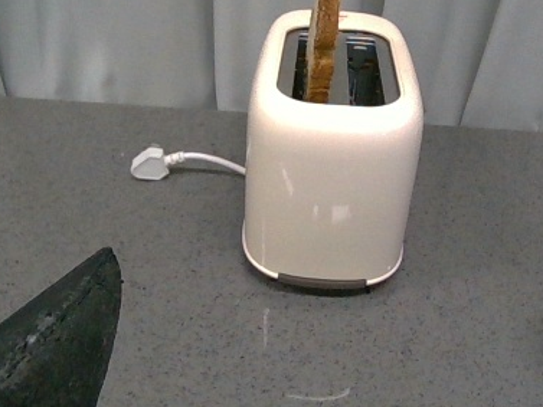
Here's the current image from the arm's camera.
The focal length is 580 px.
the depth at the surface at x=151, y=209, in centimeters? The camera is separated from the surface at x=151, y=209 by 57.2cm.
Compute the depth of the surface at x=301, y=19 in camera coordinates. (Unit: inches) Seen from the camera, the surface at x=301, y=19 lies at a depth of 20.4in.
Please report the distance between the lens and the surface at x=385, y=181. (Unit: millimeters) Looking through the camera, the surface at x=385, y=181 is about 412mm away.
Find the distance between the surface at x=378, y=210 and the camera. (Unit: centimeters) The camera sees the surface at x=378, y=210 at a depth of 42.7cm.
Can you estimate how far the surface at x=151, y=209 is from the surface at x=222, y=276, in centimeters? Between the surface at x=222, y=276 and the surface at x=151, y=209, the distance is 12.0cm.
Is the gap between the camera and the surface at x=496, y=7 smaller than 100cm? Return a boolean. True
